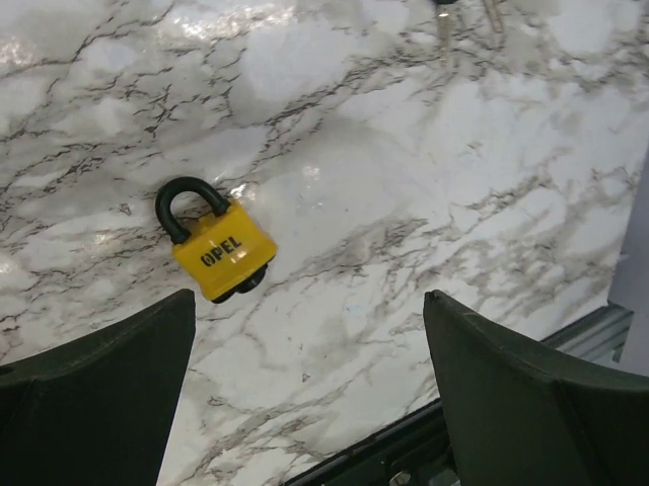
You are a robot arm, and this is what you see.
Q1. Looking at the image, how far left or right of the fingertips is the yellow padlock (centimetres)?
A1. 5.1 to the left

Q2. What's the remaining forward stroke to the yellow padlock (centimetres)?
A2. 5.1

